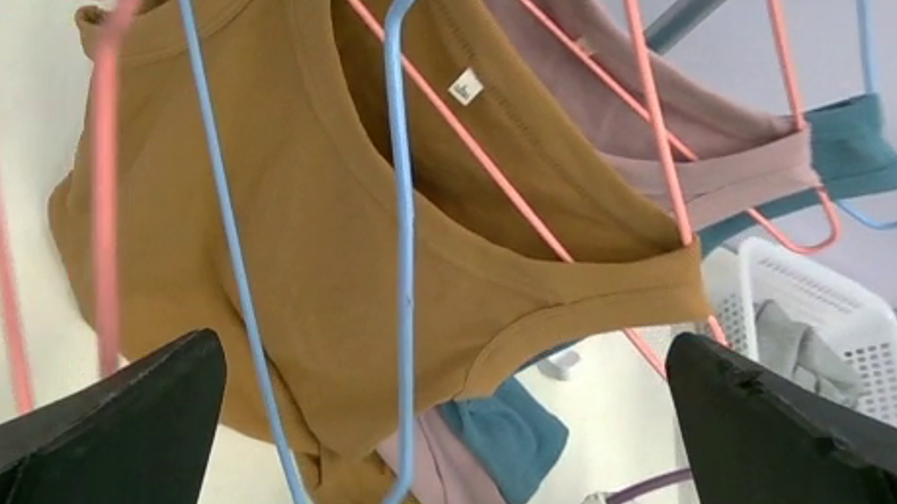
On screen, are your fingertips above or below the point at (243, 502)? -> above
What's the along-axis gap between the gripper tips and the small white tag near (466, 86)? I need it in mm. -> 193
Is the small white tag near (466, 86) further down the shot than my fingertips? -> no
